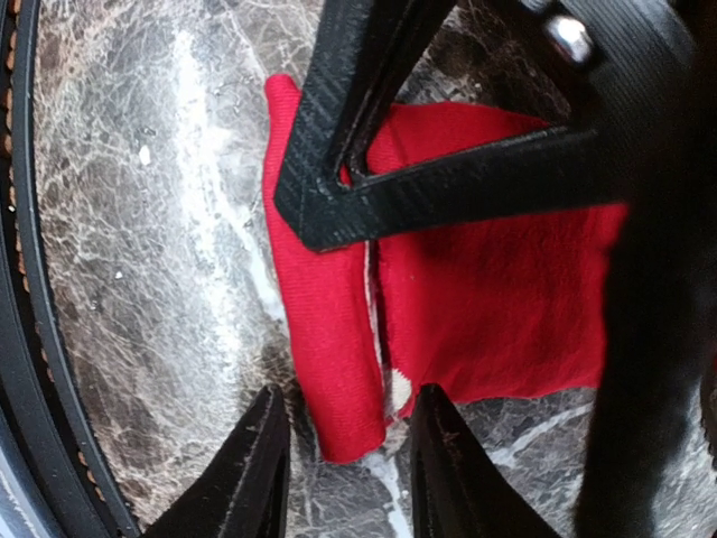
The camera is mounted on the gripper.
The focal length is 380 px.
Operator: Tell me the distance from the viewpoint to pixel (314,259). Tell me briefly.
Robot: Somewhere near 8.2 cm.
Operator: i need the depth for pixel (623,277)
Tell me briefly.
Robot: I'd say 9.8 cm.
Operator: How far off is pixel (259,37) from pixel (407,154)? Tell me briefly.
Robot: Looks like 5.1 cm.
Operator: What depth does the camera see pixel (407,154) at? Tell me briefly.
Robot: Maybe 8.7 cm.
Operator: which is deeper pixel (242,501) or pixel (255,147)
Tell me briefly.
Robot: That would be pixel (255,147).
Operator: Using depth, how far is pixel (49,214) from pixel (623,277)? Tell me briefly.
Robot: About 17.7 cm, straight-line.
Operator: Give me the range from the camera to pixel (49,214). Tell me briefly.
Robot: The camera is 9.2 cm from pixel (49,214).
